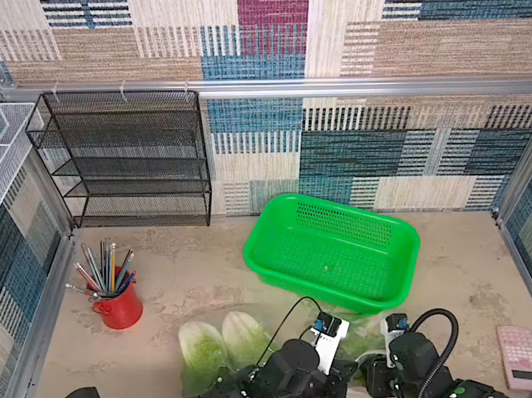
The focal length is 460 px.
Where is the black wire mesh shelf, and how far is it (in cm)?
(116, 158), 111.4 cm
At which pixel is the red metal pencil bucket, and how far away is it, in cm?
(120, 312), 103.9 cm
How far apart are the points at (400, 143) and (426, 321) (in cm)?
52.1
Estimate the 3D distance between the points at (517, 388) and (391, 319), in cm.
34.0
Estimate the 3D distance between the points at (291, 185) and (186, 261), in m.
0.337
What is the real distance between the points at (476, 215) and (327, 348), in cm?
76.6
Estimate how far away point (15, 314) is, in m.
1.019
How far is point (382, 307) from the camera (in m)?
0.947
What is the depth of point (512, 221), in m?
1.232
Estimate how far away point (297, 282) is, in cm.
96.9
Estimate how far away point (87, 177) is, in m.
1.150
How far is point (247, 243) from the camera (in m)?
1.061
